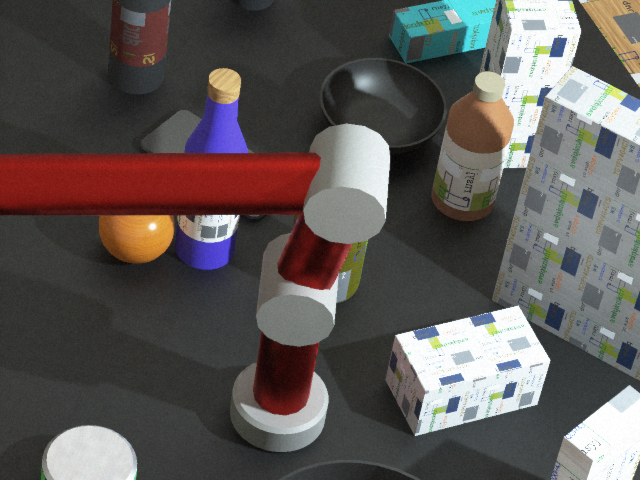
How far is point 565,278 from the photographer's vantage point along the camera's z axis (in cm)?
221.4

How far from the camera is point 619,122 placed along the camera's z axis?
2.07 m

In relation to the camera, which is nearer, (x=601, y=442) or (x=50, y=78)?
(x=601, y=442)

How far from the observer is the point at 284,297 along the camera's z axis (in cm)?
198.3

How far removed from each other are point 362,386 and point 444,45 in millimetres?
483

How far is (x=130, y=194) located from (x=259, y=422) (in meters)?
0.30

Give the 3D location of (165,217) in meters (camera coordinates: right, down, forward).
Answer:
(-0.150, -0.022, 2.238)

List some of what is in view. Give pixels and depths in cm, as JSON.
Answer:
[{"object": "bowl", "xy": [385, 101], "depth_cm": 246.2}, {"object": "bottle", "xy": [473, 151], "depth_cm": 228.9}]

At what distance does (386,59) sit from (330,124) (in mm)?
118

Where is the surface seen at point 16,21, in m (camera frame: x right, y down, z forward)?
(-0.327, -0.236, 2.486)

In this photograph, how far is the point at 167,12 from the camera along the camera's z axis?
7.775 ft

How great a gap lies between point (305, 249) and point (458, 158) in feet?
1.27

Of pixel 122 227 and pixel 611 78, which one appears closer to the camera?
pixel 122 227

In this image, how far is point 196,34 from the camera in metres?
2.50

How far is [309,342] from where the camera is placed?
2024mm

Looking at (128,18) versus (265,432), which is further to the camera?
(128,18)

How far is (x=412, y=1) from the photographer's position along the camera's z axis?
2.58 m

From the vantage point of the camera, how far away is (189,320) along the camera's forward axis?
87.76 inches
